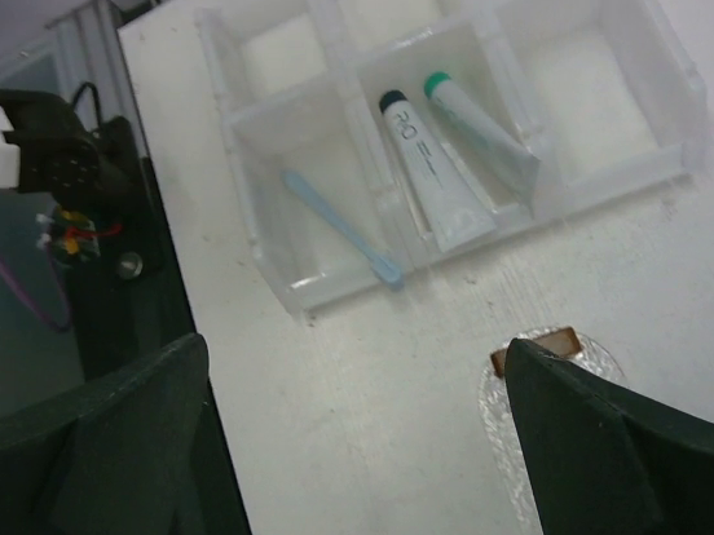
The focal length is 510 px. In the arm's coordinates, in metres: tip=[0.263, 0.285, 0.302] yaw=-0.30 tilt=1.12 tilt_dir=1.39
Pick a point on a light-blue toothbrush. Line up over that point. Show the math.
Light-blue toothbrush: at (386, 269)
Where the gripper would land: (442, 388)
Gap right in the image ~ -0.039 m
Gap up in the image ~ 0.095 m
Image right, in the arm's axes = (cos(yaw), sin(yaw)) = (cos(-0.30), sin(-0.30)) = (0.955, -0.296)
Image up, in the arm's axes = (-sin(yaw), cos(yaw)) = (0.296, 0.955)
Move = gap right * image right + gap up * image up = -0.039 * (0.955, -0.296) + 0.095 * (0.296, 0.955) = (-0.009, 0.102) m
Goal = tip + move = (0.263, 0.285) + (-0.009, 0.102) = (0.254, 0.387) m
Length of the move = sqrt((-0.009)**2 + 0.102**2) = 0.102 m
Already lined up (within 0.02 m)? 0.102 >= 0.02, so no
